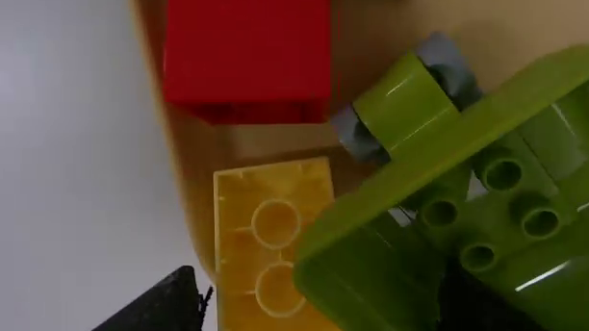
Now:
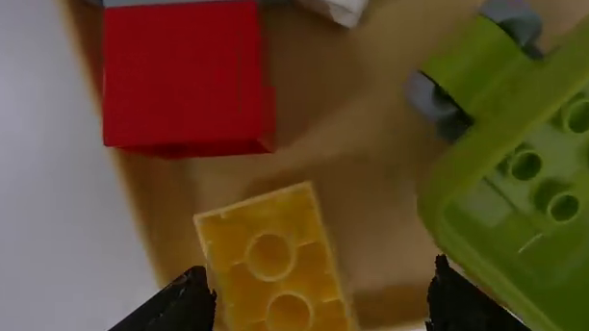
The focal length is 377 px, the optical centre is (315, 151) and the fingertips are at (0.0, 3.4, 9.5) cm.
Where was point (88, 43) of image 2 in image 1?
[144, 3]
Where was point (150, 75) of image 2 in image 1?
[212, 29]
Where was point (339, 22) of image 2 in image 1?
out of view
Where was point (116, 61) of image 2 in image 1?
[179, 13]
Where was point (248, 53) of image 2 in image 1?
[317, 10]
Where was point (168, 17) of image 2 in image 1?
out of view
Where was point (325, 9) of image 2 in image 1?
out of view
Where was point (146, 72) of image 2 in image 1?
[209, 26]
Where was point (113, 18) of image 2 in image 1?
out of view
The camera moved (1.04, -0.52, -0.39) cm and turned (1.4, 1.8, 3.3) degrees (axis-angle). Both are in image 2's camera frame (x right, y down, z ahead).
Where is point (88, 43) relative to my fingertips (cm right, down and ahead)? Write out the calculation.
Match in image 1: (144, 3)
Lens distortion: small
Corrected for the turn = (144, 3) rotated by (-1.4, -1.8, -3.3) degrees = (123, 22)
Disparity in x = 123 - 88 = 35 px
Pixels from centre = 123 - 315 = -192 px
Depth = (focal length · move right - pixels from centre · move ahead) / disparity = (377 · 1.04 - (-192) · (-0.39)) / 35 = (392.08 - 74.88) / 35 = 317.2 / 35 = 9.1 cm
Right of the camera = (x - centre x) · depth / focal length = (88 - 315) · 9.1 / 377 = -5.5 cm
Down from the camera = (y - centre y) · depth / focal length = (43 - 151) · 9.1 / 377 = -2.6 cm
From the fingertips = (right, down, depth) - fingertips = (-5.5, -2.6, 9.1) - (0.0, 3.4, 9.5) = (-5.5, -6.0, -0.4) cm
If I closed now, would that point be between the fingertips? no
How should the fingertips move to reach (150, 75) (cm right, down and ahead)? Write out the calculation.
Match in image 1: (212, 29)
Lens distortion: small
Corrected for the turn = (212, 29) rotated by (-1.4, -1.8, -3.3) degrees = (193, 44)
Disparity in x = 193 - 150 = 43 px
Pixels from centre = 193 - 315 = -122 px
Depth = (focal length · move right - pixels from centre · move ahead) / disparity = (377 · 1.04 - (-122) · (-0.39)) / 43 = (392.08 - 47.58) / 43 = 344.5 / 43 = 8.0 cm
Right of the camera = (x - centre x) · depth / focal length = (150 - 315) · 8.0 / 377 = -3.5 cm
Down from the camera = (y - centre y) · depth / focal length = (75 - 151) · 8.0 / 377 = -1.6 cm
From the fingertips = (right, down, depth) - fingertips = (-3.5, -1.6, 8.0) - (0.0, 3.4, 9.5) = (-3.5, -5.0, -1.5) cm
If I closed now, would that point be between the fingertips? no
